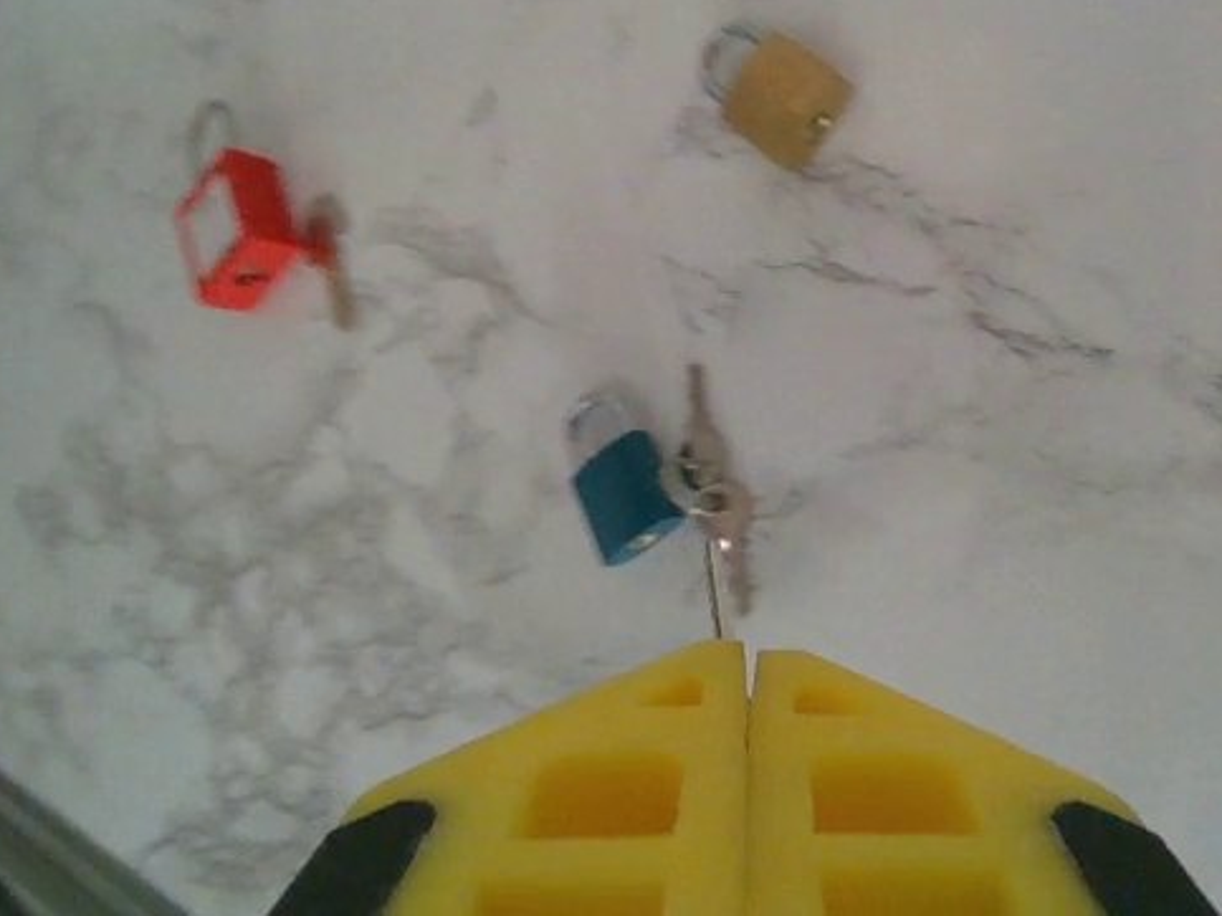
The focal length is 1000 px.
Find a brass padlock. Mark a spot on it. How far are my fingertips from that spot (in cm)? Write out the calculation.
Where the fingertips would meet: at (747, 701), depth ≈ 9.3 cm
Brass padlock: at (777, 92), depth ≈ 22.7 cm
Forward = object depth - fingertip depth = 22.7 - 9.3 = 13.4 cm
Right of the fingertips ≈ 0.8 cm
Down from the fingertips ≈ -8.7 cm
Total distance = √(forward² + right² + down²) = √(13.4² + 0.8² + (-8.7)²) = 16.0 cm
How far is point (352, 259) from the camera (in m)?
0.34
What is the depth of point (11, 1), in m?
0.57
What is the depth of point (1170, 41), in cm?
19.0
